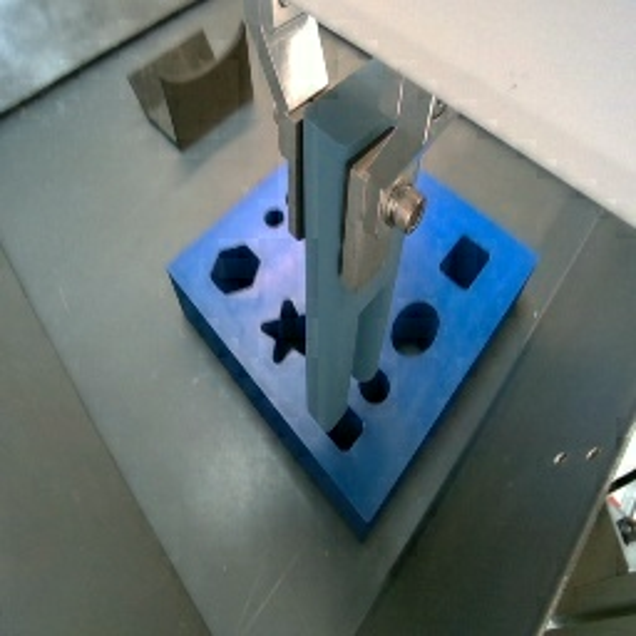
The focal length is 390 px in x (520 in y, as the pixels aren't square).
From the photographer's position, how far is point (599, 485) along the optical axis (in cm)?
15.7

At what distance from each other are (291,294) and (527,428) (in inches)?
7.20

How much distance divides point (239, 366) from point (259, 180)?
0.216 meters

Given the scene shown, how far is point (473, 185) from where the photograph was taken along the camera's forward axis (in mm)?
441

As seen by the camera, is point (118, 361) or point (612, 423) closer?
point (612, 423)

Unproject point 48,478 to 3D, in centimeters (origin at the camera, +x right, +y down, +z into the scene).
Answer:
(-18.1, 8.2, 26.6)

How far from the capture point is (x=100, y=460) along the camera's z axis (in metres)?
0.301

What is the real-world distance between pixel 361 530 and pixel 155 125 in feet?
1.472

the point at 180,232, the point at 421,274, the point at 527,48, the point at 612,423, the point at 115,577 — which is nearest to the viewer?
the point at 527,48

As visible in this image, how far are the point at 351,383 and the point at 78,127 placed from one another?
46.5 centimetres

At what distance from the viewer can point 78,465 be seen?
0.938 ft

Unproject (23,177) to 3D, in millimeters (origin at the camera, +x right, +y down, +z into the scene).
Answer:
(-351, -131, 470)

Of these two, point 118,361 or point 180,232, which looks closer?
point 118,361

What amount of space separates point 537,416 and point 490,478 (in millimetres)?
42

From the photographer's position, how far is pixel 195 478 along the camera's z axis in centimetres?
30.7

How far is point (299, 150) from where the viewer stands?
127 mm

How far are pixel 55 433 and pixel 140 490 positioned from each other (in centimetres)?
7.1

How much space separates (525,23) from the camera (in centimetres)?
6.7

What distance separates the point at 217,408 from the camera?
1.089 feet

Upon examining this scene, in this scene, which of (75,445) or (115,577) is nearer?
(115,577)

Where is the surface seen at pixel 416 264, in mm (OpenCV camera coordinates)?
(89, -35, 328)

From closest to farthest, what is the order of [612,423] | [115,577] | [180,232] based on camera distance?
[612,423], [115,577], [180,232]

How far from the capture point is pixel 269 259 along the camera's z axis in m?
0.336
